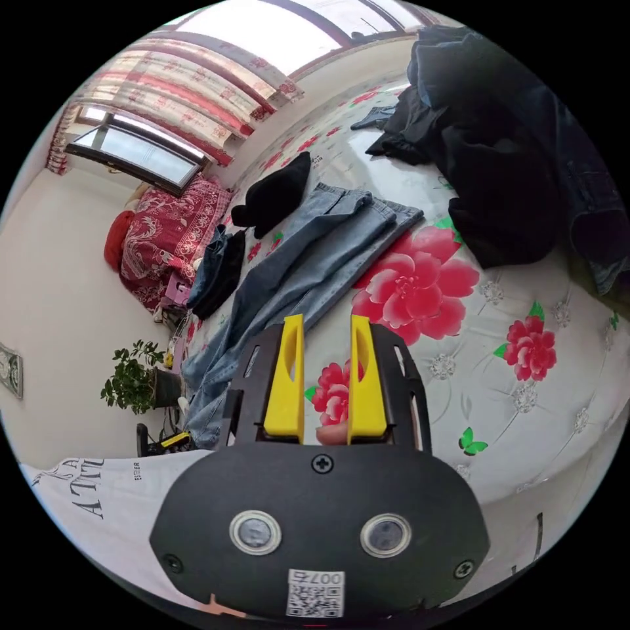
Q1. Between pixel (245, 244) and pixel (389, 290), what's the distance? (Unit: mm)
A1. approximately 830 mm

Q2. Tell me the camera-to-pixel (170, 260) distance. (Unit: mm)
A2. approximately 1177 mm

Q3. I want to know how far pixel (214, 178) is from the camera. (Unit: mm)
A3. approximately 1602 mm

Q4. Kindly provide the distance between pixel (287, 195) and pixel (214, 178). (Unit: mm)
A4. approximately 1860 mm

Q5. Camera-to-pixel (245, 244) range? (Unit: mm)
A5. approximately 892 mm

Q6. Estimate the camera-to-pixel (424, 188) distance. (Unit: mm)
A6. approximately 319 mm

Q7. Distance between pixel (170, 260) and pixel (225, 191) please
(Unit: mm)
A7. approximately 1114 mm

